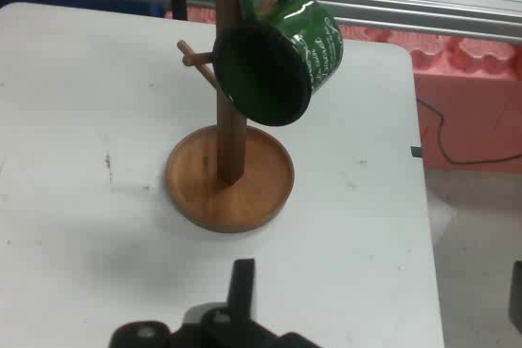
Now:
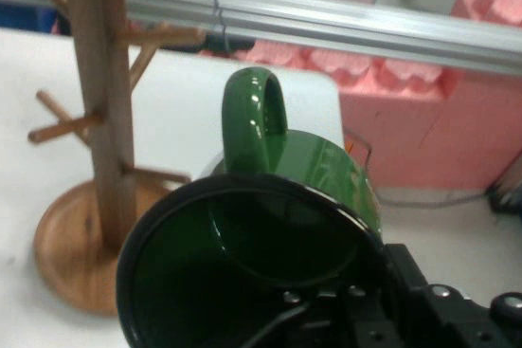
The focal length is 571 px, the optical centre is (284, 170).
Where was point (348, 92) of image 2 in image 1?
[423, 73]
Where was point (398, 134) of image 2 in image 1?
[472, 114]
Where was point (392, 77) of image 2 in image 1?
[465, 58]
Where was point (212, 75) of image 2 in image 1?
hidden
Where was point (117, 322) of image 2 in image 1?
[229, 237]
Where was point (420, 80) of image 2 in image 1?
[492, 60]
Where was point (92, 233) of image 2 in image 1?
[209, 169]
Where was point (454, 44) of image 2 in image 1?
out of view
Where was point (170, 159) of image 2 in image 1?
hidden
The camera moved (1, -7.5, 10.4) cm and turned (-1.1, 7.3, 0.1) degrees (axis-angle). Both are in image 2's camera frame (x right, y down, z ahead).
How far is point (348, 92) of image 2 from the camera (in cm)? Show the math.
Same point in image 1: (423, 73)
Lens distortion: small
With the camera's turn undone = (423, 73) rotated by (1.1, -7.3, -0.1) degrees = (348, 64)
Disparity in y = 64 - 92 = -28 px
Pixels from centre = 64 - 170 = -106 px
Depth = (focal length * move down - pixels from centre * move ahead) / disparity = (571 * (-7.5) - (-106) * 10.4) / (-28) = (-4282.5 - (-1102.4)) / (-28) = -3180.1 / (-28) = 113.6 cm
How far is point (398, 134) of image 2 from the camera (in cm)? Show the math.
Same point in image 1: (472, 114)
Lens distortion: small
With the camera's turn undone = (472, 114) rotated by (1.1, -7.3, -0.1) degrees = (394, 105)
Disparity in y = 105 - 134 = -29 px
Pixels from centre = 105 - 170 = -65 px
Depth = (focal length * move down - pixels from centre * move ahead) / disparity = (571 * (-7.5) - (-65) * 10.4) / (-29) = (-4282.5 - (-676)) / (-29) = -3606.5 / (-29) = 124.4 cm
